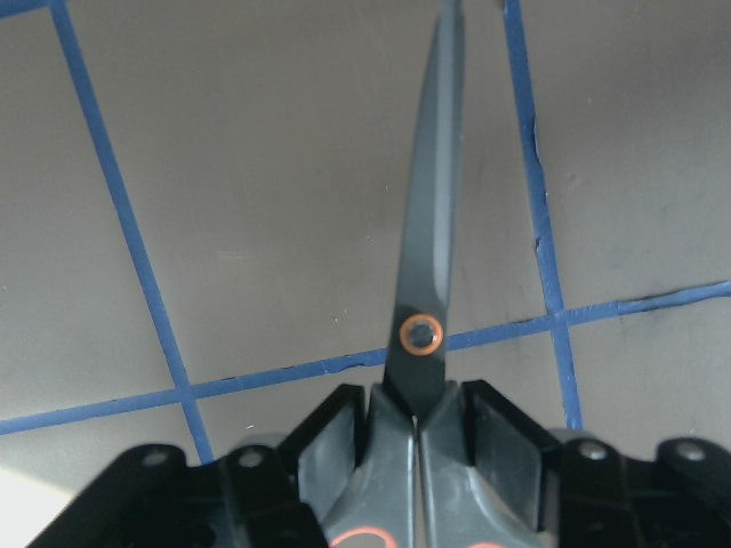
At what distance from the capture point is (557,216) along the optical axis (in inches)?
12.19

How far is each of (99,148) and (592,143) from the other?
28.0 cm

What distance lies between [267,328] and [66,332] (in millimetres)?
128

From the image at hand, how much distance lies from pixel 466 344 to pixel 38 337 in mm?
270

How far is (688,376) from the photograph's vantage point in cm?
33.2

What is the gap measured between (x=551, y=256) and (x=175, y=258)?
0.224 metres

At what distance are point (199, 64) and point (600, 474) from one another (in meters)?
0.283

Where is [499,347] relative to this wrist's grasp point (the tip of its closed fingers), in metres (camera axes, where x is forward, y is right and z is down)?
(0.171, 0.066, 0.008)

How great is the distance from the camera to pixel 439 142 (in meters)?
0.143

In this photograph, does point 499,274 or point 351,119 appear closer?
point 351,119

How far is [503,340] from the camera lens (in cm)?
32.9

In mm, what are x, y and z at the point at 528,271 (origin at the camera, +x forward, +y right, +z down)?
(318, 91, -1)

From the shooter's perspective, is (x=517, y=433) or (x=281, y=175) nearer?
(x=517, y=433)

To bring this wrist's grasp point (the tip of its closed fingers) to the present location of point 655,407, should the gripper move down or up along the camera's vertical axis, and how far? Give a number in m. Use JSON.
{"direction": "down", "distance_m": 0.047}

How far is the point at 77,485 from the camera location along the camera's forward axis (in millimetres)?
364

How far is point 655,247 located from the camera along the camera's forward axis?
1.026 ft

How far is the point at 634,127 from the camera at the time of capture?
0.296m

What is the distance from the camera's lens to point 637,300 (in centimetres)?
32.1

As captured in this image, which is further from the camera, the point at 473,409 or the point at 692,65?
the point at 692,65

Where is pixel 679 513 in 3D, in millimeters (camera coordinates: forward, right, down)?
(91, 52, 41)

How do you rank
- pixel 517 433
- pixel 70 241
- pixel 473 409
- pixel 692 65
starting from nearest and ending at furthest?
pixel 517 433, pixel 473 409, pixel 692 65, pixel 70 241

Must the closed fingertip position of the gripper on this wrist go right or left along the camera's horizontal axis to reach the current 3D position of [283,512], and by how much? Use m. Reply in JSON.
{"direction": "left", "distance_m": 0.026}

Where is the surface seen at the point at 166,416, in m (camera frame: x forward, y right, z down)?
(0.348, -0.136, 0.094)

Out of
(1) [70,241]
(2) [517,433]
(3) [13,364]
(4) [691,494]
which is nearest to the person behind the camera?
(4) [691,494]

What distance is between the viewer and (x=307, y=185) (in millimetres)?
309

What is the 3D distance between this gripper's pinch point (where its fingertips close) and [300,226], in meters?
0.178

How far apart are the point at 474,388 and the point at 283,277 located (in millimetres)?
199
